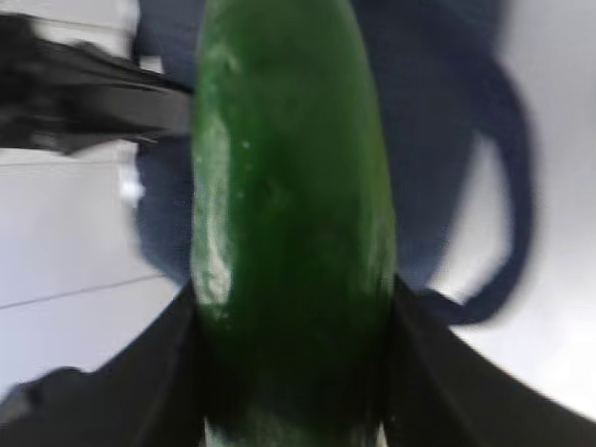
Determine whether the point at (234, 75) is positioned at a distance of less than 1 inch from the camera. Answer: no
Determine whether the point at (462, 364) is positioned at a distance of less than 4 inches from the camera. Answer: yes
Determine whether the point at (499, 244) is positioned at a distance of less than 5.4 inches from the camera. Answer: no
